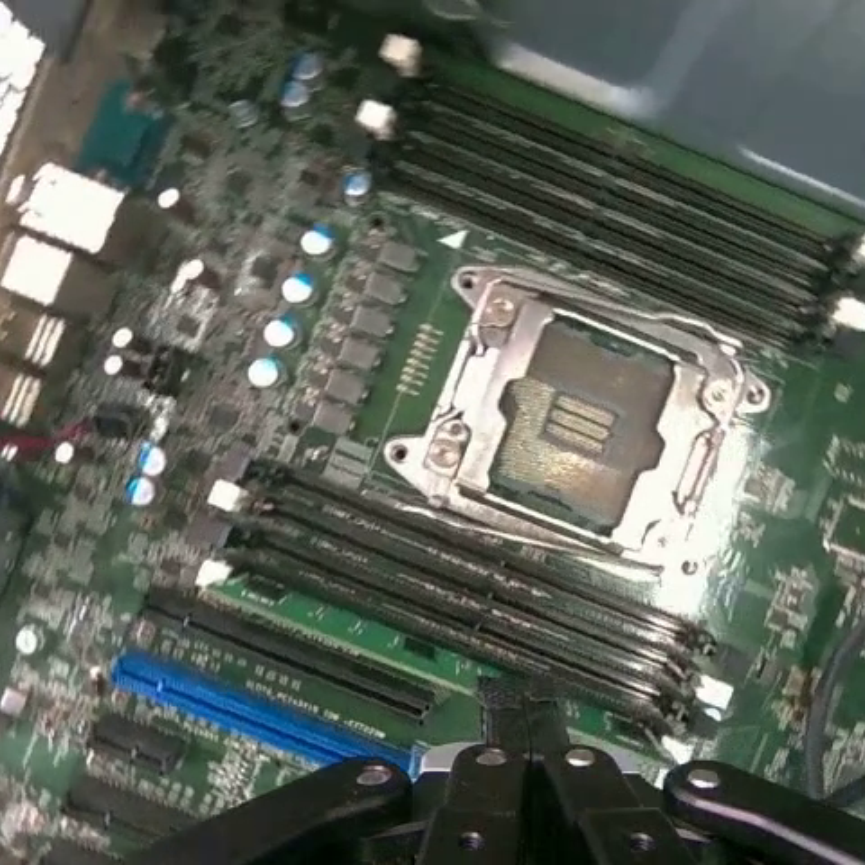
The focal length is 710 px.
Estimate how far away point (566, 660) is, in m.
0.216
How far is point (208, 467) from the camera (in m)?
0.215
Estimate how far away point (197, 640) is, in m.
0.215
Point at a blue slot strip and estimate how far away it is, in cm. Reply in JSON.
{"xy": [168, 683], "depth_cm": 20.4}
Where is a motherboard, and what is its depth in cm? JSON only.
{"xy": [469, 386], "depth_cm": 21.2}
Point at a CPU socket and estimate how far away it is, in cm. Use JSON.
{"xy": [584, 413], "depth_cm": 21.6}
